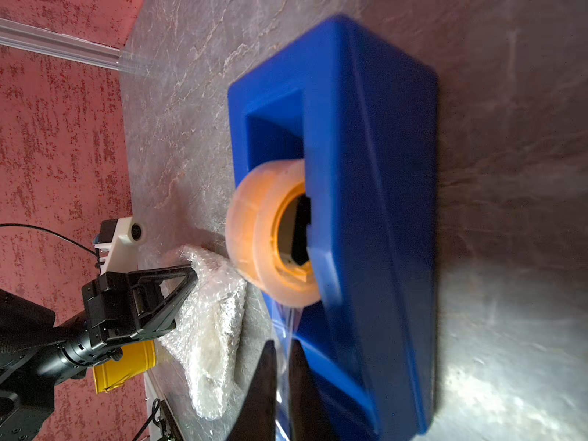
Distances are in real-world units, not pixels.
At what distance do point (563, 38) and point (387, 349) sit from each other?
10.9cm

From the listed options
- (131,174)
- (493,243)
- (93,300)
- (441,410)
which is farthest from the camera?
(131,174)

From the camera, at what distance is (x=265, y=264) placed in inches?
3.10

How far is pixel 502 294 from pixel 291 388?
0.285 feet

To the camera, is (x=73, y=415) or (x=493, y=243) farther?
(x=73, y=415)

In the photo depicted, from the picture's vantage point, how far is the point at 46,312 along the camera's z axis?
0.254 meters

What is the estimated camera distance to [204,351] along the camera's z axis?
0.241 meters

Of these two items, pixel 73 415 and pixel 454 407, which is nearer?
pixel 454 407

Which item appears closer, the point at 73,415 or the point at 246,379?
the point at 246,379

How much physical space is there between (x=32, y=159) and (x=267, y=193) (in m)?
0.706

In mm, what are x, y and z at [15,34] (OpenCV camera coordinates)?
(-550, -341, 445)

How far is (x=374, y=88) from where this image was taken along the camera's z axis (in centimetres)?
7.5

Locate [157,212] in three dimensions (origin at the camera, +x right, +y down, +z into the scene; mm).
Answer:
(-260, -14, 453)

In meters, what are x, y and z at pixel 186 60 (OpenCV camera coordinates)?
(-0.133, -0.183, 0.293)

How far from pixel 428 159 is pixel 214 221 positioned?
0.760 feet

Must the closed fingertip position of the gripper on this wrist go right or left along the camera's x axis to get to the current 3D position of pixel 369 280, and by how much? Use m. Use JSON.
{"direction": "right", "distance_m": 0.030}

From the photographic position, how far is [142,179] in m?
0.516

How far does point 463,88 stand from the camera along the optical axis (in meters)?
0.101

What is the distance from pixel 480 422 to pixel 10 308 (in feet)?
1.229

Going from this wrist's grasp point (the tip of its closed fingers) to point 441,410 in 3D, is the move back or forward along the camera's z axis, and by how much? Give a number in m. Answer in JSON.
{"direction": "forward", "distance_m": 0.025}

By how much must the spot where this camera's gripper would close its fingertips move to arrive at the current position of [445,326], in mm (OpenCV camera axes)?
(73, -6, 20)

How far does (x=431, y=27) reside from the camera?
0.350 feet

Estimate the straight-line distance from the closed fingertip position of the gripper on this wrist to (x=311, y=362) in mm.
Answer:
17

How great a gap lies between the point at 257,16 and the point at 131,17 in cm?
42.1

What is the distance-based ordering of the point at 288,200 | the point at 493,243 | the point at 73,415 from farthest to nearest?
the point at 73,415 → the point at 493,243 → the point at 288,200

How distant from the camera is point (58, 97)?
1.693 feet

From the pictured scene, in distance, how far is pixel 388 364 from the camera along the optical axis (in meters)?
0.094
